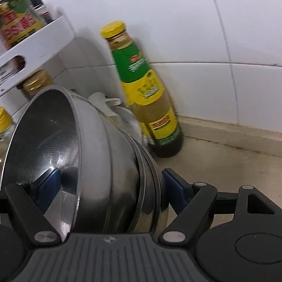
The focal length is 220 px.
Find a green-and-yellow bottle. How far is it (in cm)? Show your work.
Location: (142, 88)
Edges: (125, 98), (160, 79)
Size in pixels = √((160 − 125)² + (98 − 79)²) = 40 px
Real size ≈ 6.5 cm
Distance = focal length × real size ÷ size in pixels = 220 × 6.5 ÷ 40 = 35.8 cm
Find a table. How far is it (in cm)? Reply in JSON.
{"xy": [254, 167], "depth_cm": 30.6}
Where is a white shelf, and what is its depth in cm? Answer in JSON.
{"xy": [37, 56], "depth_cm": 25.3}
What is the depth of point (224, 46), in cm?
26.0
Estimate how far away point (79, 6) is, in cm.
38.1
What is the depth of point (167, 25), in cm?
29.8
